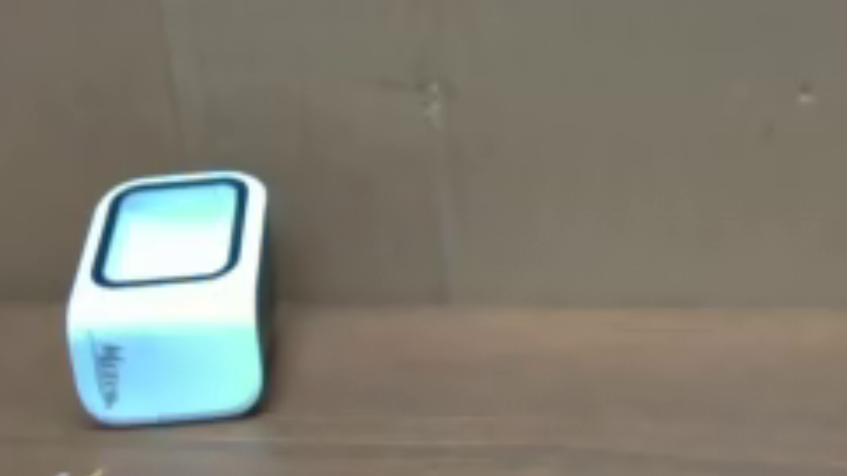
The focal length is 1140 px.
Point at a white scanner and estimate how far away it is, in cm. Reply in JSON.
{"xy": [176, 295], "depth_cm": 53.4}
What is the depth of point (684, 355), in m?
0.58
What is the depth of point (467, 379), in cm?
57.2
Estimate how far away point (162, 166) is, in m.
0.66
